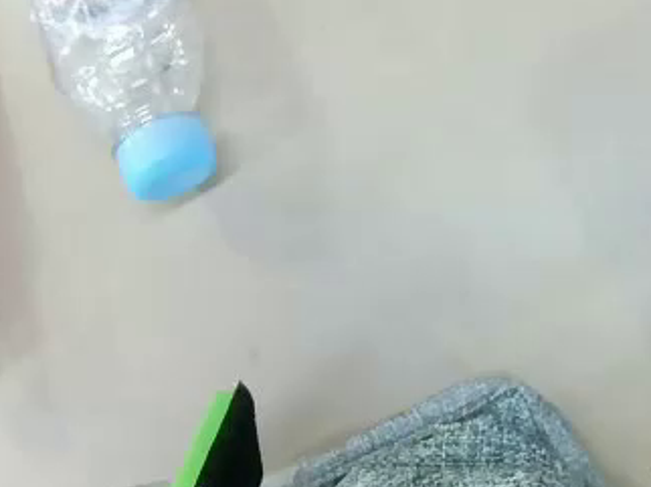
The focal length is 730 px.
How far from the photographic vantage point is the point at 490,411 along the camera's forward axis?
8.96 inches

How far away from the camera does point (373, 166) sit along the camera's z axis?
9.83 inches

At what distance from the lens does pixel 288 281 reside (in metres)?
0.25

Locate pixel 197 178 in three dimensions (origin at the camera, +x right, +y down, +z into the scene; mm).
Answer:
(-44, -22, 247)

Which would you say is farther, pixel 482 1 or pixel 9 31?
pixel 9 31

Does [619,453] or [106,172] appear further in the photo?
[106,172]

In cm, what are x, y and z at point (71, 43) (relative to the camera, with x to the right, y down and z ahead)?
(-9.0, -6.9, 24.1)

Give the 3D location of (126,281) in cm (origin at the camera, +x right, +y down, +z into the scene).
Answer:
(-7.6, 1.4, 27.2)

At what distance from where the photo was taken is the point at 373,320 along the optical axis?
246 mm

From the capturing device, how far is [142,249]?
0.888 ft

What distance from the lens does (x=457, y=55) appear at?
244mm

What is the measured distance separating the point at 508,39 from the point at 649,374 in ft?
0.41

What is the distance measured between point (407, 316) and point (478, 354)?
2.7 cm

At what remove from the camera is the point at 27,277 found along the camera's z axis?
0.28 m

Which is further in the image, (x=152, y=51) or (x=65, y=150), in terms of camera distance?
(x=65, y=150)

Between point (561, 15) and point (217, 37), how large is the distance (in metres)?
0.13

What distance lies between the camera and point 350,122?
25.3 cm

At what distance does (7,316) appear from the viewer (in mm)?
286

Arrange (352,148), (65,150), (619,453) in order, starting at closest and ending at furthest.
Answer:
1. (619,453)
2. (352,148)
3. (65,150)

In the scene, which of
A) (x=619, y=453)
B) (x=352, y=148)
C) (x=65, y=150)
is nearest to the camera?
(x=619, y=453)

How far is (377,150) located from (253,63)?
5.8 cm

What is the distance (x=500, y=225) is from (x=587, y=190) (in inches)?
1.23

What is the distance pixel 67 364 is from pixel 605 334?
0.657 feet
